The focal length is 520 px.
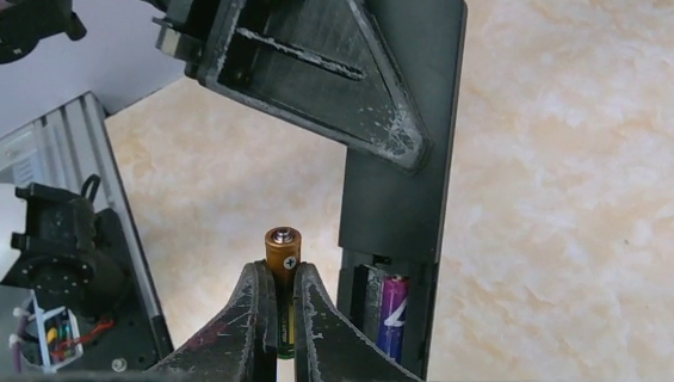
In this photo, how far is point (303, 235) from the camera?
0.513 metres

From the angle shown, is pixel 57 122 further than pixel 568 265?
Yes

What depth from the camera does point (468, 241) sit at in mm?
477

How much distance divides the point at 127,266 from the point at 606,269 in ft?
1.478

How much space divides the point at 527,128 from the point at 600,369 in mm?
233

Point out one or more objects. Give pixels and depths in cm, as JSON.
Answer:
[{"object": "battery", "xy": [280, 250], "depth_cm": 13.4}, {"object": "remote", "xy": [390, 223], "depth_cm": 18.7}]

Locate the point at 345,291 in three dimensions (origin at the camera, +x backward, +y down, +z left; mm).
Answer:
(-197, 39, -3)

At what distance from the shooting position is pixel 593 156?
0.497m

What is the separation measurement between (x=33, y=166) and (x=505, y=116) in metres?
0.572

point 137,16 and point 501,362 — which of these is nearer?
point 501,362

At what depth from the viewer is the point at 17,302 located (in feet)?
1.753

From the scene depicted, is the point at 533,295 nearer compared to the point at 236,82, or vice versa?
the point at 236,82

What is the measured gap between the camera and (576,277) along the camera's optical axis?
44.3 cm

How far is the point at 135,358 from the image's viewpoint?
469 mm

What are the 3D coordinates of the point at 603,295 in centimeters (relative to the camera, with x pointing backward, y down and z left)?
(-43.1, 8.5, -21.5)

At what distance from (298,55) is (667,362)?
0.381 m

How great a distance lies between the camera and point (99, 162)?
2.024 feet

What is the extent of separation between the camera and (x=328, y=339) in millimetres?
89
